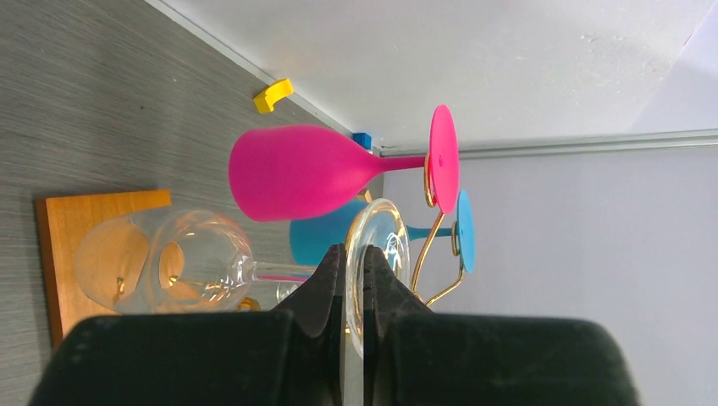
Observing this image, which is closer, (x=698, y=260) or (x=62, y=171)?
(x=62, y=171)

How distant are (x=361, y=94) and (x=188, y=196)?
1.212 feet

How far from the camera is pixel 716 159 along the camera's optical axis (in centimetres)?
76.4

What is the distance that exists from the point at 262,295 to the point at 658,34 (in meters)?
0.66

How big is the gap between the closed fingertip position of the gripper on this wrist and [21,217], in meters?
0.33

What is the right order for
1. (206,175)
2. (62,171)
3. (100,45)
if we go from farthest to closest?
(206,175) → (100,45) → (62,171)

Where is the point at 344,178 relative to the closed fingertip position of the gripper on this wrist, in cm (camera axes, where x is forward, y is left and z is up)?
(12.0, 0.8, 3.7)

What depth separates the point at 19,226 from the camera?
0.31m

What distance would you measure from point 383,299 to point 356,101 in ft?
2.20

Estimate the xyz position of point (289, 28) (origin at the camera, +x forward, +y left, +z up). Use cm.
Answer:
(49.2, 9.3, 23.8)

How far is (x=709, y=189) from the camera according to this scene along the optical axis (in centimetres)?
76.3

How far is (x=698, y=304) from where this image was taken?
2.436 ft

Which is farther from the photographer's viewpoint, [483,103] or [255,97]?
[483,103]

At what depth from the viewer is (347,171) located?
0.885 ft

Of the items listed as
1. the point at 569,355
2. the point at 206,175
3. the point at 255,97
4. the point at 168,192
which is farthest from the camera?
the point at 255,97

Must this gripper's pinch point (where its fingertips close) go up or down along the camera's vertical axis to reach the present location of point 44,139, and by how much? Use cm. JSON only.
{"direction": "up", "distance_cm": 7.6}

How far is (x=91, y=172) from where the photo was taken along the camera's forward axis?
1.177ft

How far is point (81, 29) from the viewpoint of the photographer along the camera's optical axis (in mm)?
351

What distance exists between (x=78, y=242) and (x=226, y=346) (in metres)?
0.39

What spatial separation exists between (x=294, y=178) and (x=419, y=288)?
78.8 cm

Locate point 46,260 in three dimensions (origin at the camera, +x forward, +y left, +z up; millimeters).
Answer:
(317, 274, -49)

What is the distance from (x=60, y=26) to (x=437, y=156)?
36.7 cm

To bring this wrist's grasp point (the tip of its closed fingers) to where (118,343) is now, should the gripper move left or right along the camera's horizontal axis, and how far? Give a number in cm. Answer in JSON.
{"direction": "left", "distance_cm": 1.8}

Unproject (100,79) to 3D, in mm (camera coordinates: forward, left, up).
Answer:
(366, 262, 127)

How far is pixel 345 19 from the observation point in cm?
46.6

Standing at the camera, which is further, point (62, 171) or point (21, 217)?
point (62, 171)

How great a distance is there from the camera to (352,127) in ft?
2.83
